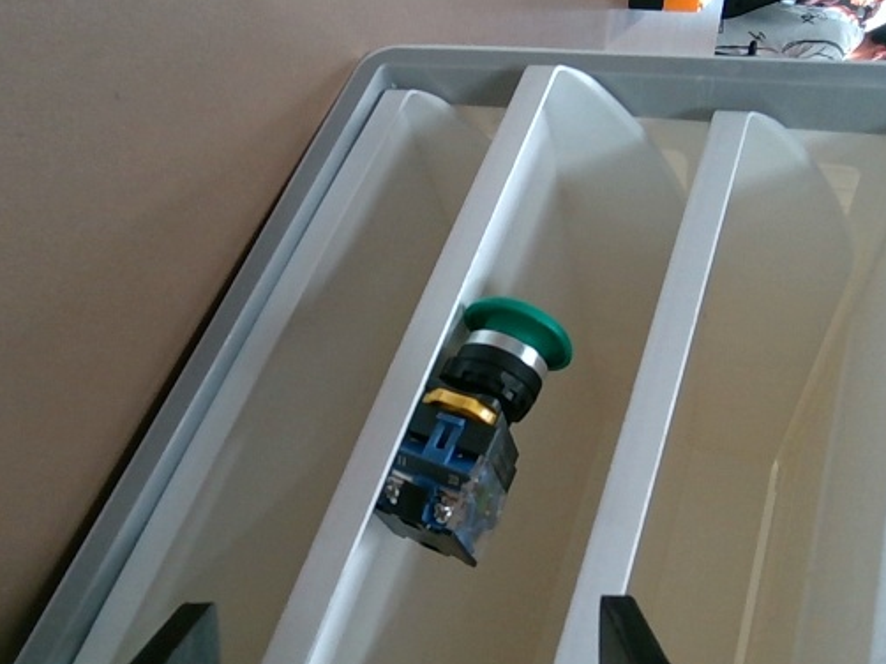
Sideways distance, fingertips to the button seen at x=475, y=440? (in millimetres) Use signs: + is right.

16

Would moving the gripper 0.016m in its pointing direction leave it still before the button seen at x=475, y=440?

Yes.

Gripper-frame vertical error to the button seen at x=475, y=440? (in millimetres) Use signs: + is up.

36

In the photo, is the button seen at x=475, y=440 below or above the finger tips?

Above.

